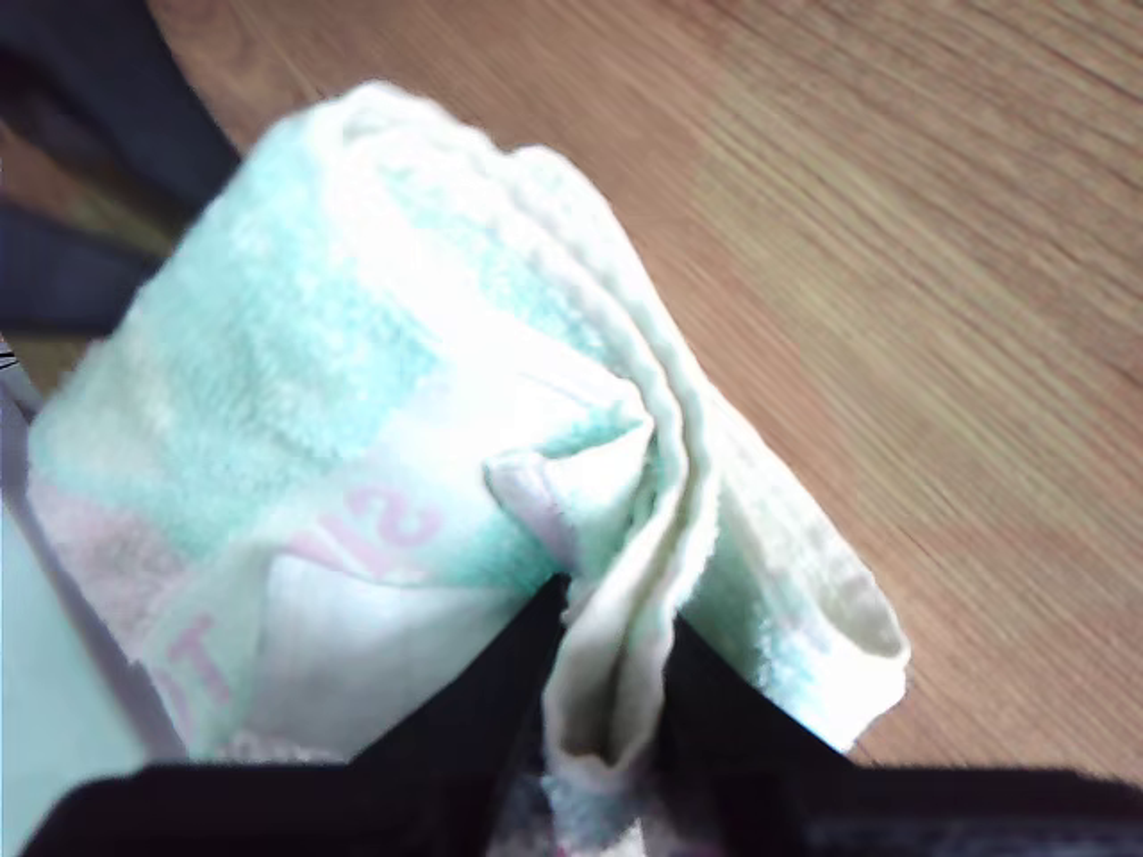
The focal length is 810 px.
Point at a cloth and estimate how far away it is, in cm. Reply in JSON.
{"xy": [406, 379], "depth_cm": 11.7}
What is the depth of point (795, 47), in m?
0.132
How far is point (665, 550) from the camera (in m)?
0.108
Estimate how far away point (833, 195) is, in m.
0.129
